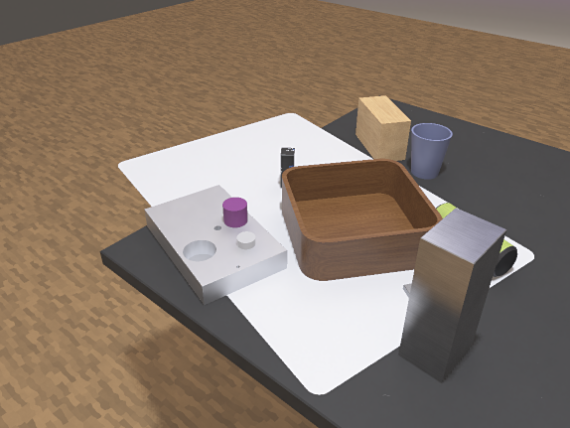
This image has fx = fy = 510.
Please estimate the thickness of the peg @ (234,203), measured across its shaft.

3.8 cm

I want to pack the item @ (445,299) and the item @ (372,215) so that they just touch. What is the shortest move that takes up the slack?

9.8 cm

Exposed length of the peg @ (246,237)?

1.2 cm

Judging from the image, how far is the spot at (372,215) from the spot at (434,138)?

23.1 cm

